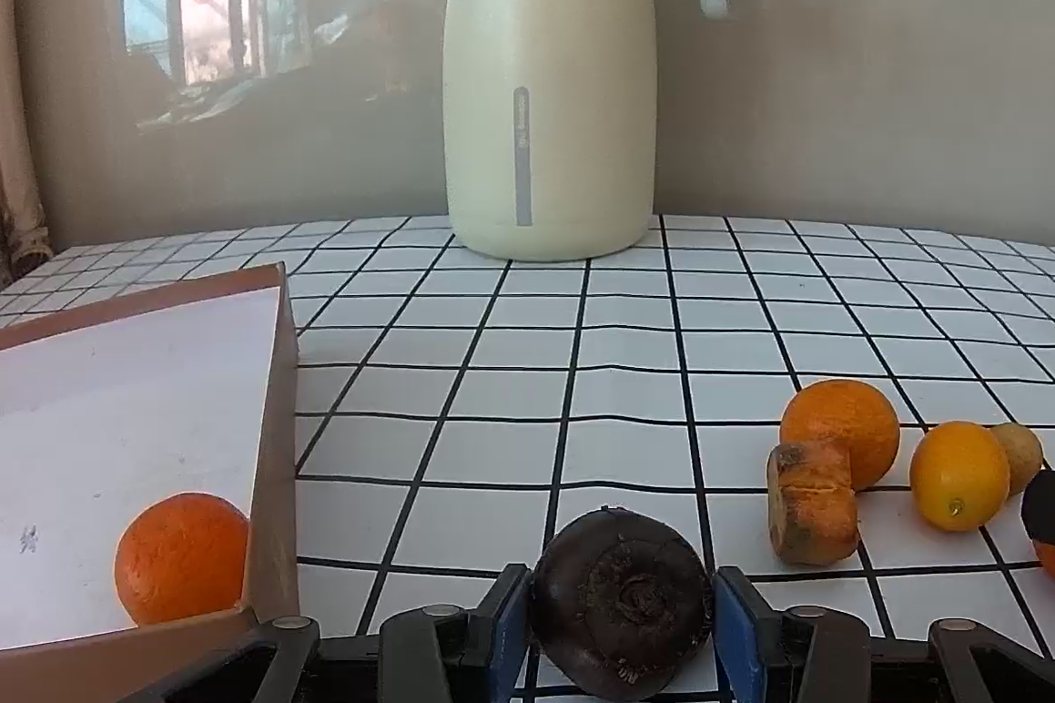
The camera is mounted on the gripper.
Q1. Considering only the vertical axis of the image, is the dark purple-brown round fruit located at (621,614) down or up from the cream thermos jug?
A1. Down.

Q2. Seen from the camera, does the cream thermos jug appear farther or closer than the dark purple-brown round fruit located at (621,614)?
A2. Farther.

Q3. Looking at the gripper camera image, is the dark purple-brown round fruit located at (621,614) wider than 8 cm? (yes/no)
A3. No.

